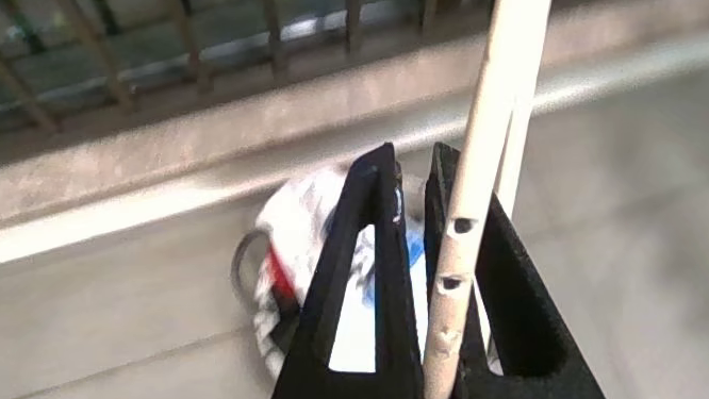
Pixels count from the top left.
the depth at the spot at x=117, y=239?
141.1 centimeters
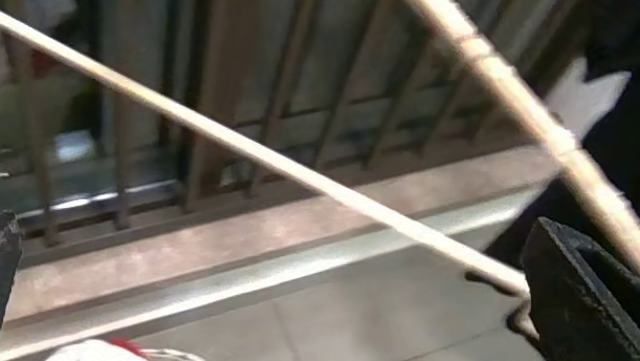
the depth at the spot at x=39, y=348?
131.0 centimeters
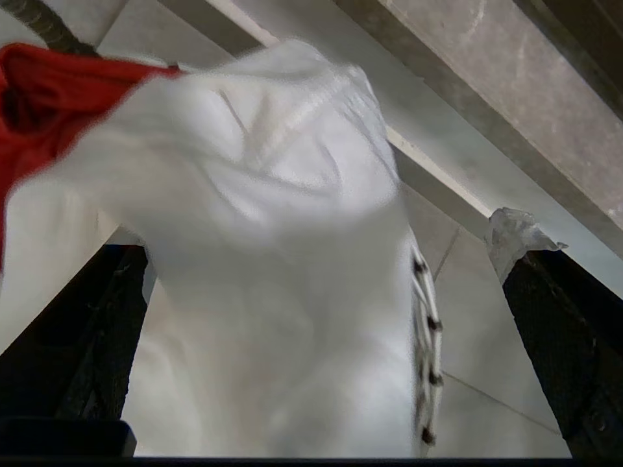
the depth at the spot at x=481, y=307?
77.6 centimeters
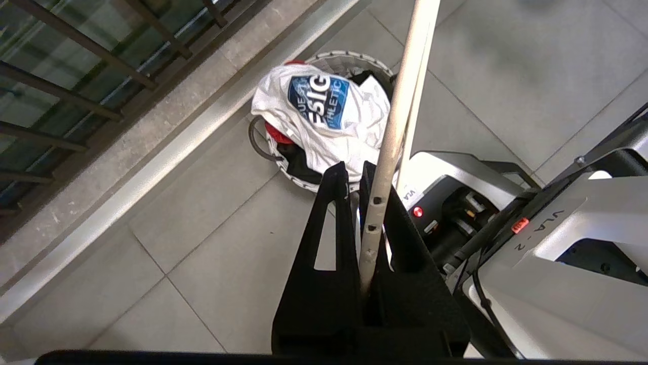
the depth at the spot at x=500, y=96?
115.9 centimeters
